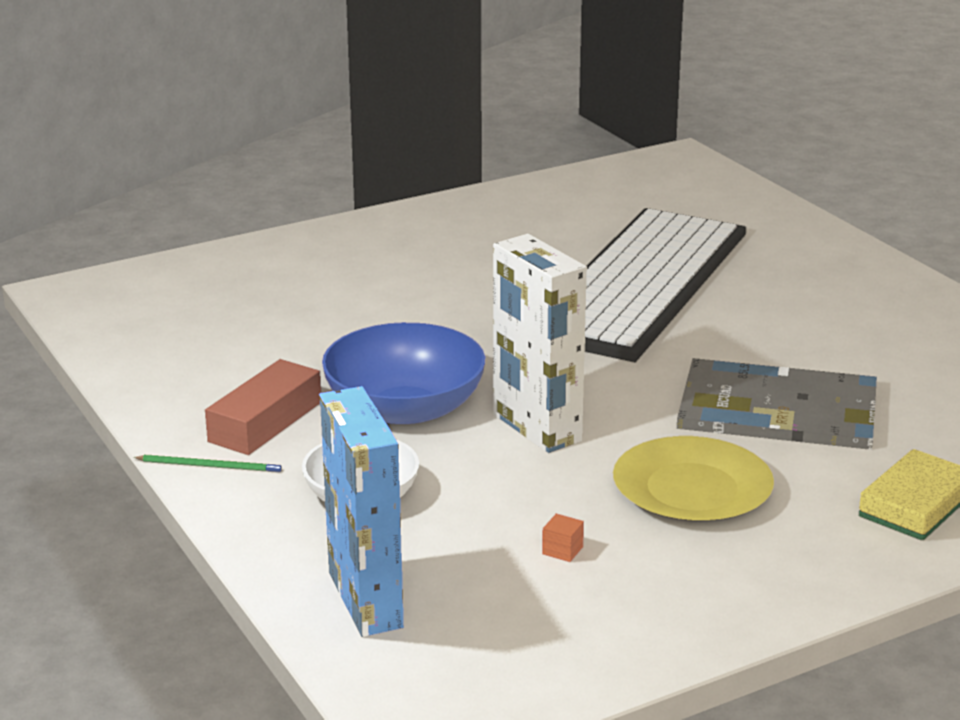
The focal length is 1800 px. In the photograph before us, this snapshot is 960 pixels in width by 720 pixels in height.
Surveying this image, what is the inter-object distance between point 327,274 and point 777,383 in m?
0.55

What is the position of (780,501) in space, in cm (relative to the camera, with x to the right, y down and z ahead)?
(27.1, 12.7, 162.1)

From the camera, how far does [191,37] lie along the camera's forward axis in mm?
4550

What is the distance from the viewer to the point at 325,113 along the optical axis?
198.21 inches

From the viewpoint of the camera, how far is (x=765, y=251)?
2.10 meters

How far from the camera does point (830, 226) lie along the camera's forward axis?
2.16 m

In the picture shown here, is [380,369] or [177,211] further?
[177,211]

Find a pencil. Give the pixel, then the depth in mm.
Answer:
(210, 463), 1672 mm

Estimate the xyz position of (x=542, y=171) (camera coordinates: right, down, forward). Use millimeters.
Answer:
(81, -243, 2321)

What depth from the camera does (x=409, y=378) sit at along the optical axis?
181.6cm

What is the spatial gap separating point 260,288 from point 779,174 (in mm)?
2830

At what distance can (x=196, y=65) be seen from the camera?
4.59 meters

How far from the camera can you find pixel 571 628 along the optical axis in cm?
145.4

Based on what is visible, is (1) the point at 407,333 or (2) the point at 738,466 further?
(1) the point at 407,333

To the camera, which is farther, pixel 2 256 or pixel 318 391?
pixel 2 256

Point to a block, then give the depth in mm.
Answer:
[562, 537], 1529 mm

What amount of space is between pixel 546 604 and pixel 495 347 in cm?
32.3

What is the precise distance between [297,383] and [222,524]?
0.660ft

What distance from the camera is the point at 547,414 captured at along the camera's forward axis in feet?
5.50
